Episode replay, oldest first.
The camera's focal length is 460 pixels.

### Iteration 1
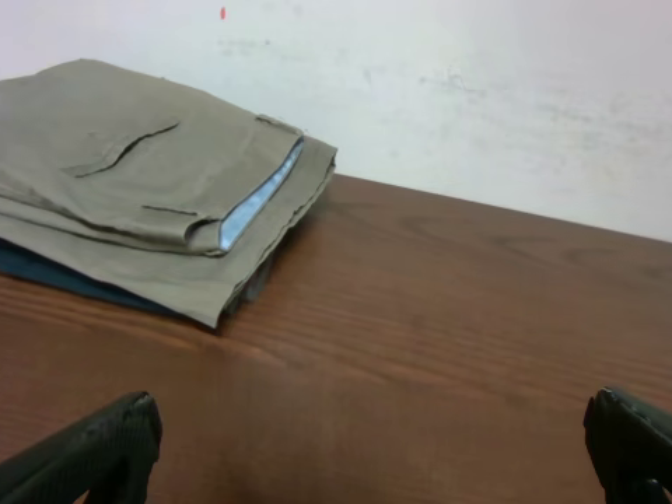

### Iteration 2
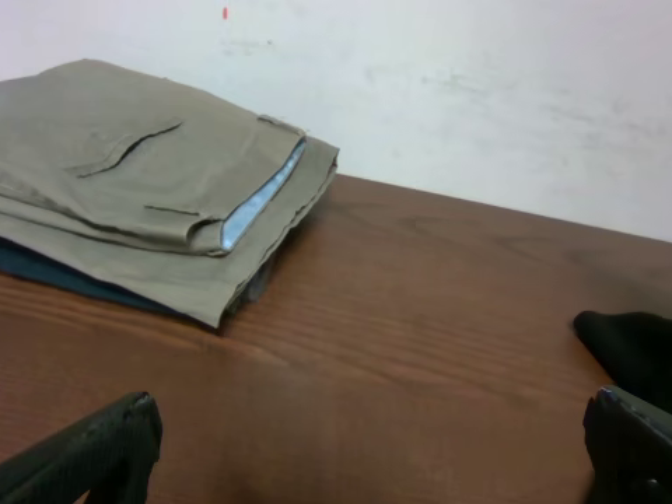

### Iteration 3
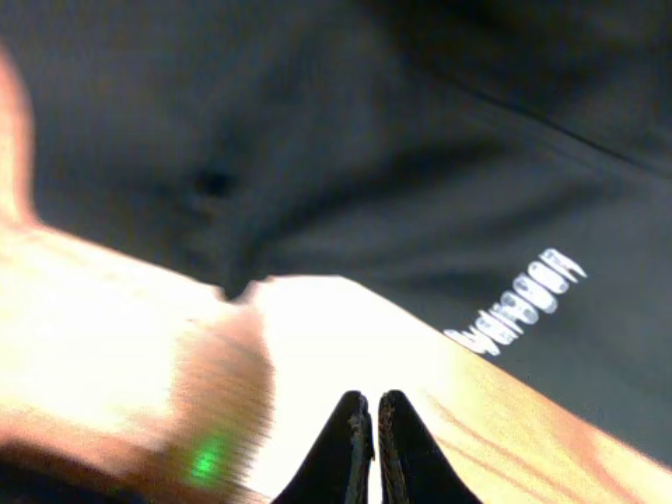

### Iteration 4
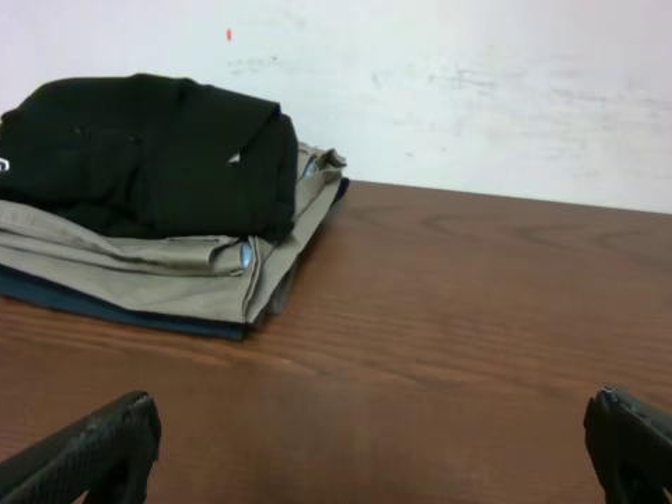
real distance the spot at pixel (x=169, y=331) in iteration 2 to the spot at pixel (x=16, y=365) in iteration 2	8.8 cm
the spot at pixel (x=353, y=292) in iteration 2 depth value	40.3 cm
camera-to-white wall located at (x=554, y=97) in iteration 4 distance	52.2 cm
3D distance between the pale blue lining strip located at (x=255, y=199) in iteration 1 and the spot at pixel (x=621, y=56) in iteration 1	45.3 cm
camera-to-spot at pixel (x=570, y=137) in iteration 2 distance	55.2 cm
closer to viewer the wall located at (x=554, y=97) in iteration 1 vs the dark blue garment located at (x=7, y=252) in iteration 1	the dark blue garment
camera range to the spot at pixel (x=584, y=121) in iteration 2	54.0 cm
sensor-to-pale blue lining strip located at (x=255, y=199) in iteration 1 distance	38.7 cm
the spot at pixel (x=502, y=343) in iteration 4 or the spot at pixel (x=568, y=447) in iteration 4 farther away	the spot at pixel (x=502, y=343) in iteration 4
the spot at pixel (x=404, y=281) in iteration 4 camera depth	41.8 cm
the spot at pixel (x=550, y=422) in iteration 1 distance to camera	31.1 cm
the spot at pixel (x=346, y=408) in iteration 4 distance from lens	29.5 cm
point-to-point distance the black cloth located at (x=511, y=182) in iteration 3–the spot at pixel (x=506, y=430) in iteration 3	12.7 cm
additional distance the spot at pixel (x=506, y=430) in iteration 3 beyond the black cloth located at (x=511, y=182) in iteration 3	5.0 cm
